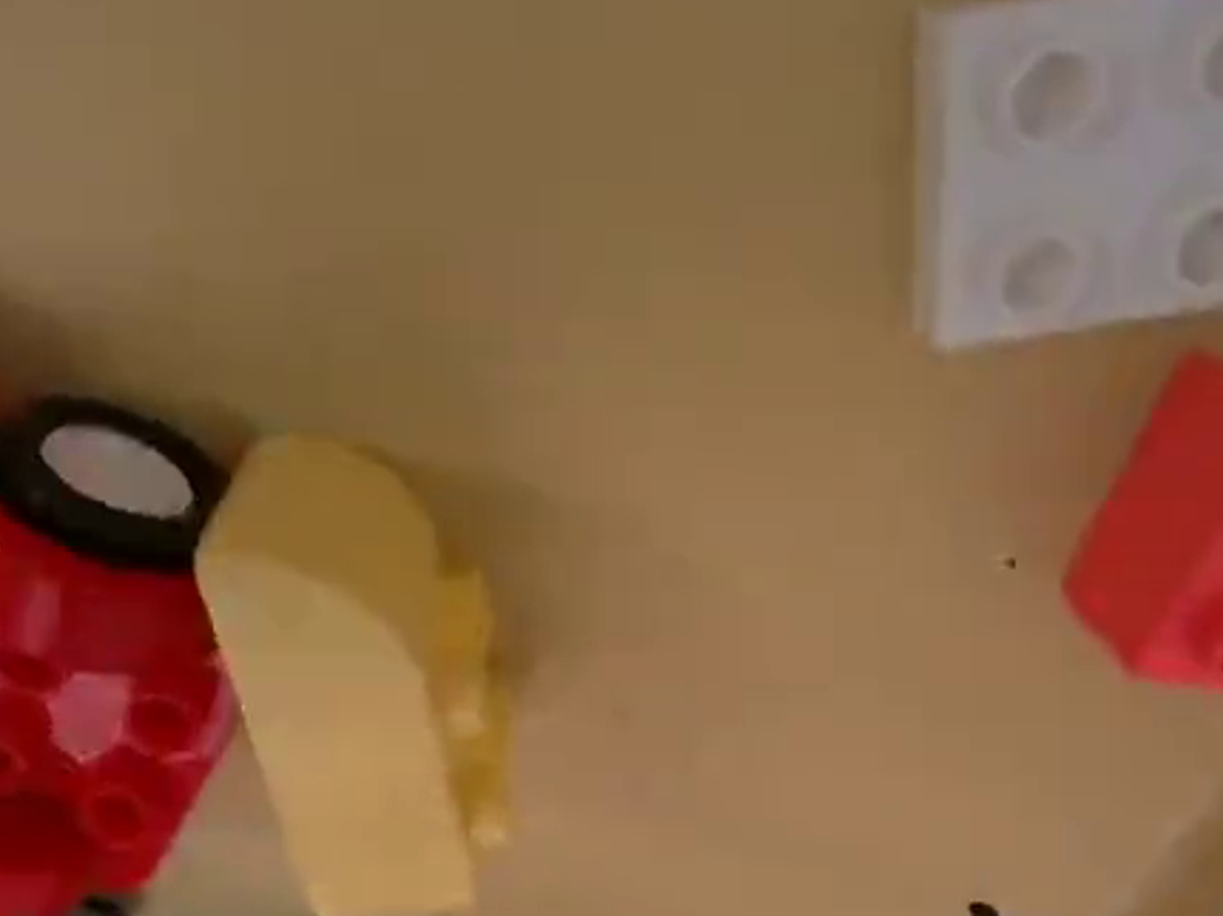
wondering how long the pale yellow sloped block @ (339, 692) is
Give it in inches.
2.3 inches
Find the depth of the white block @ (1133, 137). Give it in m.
0.108 meters
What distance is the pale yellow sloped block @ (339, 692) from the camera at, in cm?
11.5 centimeters
